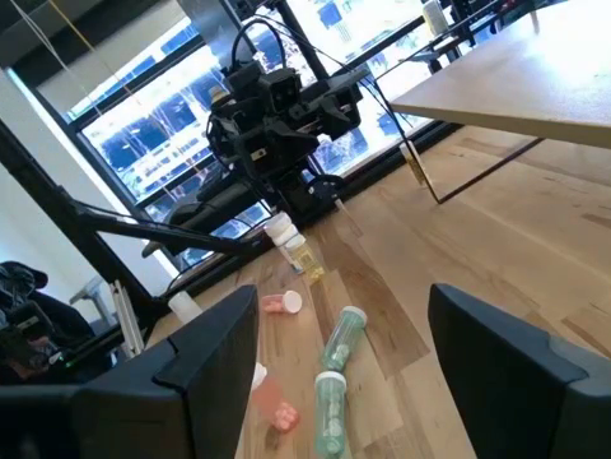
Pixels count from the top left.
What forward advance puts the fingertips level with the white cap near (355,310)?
10.1 in ahead.
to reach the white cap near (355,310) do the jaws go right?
Yes.
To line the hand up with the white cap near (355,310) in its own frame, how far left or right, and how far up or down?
Move 1.3 in right and 6.3 in down.
